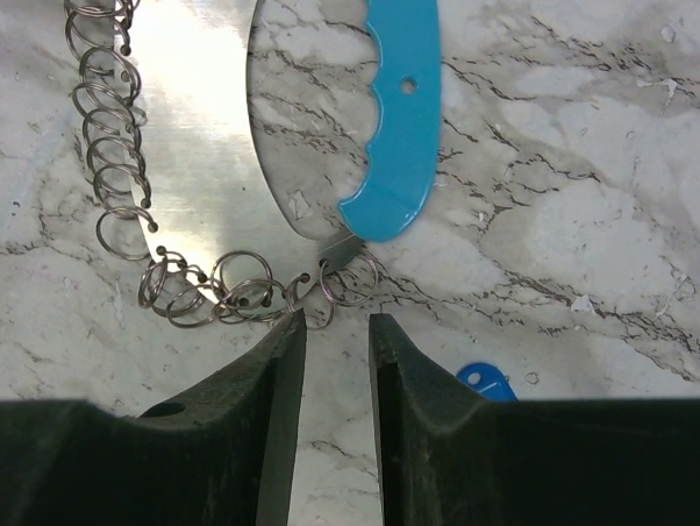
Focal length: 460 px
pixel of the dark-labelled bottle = not in frame
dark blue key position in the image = (486, 382)
